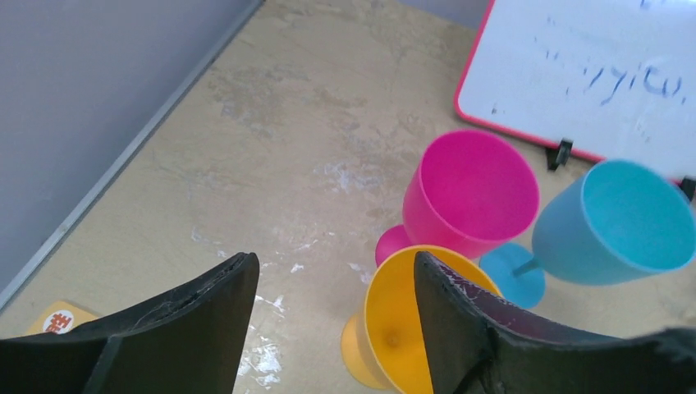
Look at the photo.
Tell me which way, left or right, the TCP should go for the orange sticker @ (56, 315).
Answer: left
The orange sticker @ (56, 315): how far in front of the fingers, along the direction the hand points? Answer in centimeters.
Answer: 4.9 centimeters
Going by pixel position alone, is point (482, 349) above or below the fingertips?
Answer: below
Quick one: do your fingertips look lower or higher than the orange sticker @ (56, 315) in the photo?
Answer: higher
